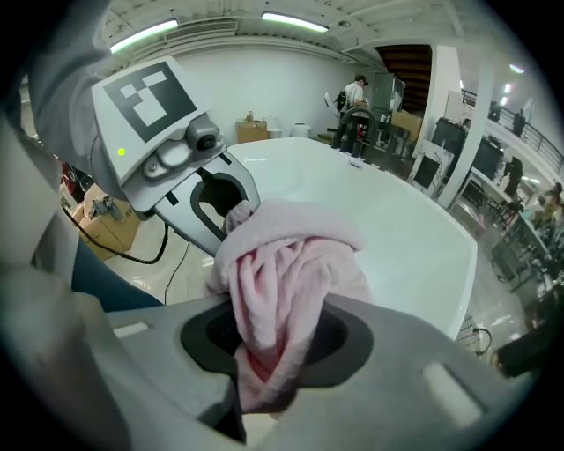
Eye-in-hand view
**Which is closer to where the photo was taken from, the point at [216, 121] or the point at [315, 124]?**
the point at [216, 121]

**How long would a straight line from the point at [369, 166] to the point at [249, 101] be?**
3.26 metres

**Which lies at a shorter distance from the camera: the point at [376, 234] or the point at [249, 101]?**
the point at [376, 234]

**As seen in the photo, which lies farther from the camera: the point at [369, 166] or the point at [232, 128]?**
the point at [232, 128]

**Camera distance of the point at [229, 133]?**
2.69 metres

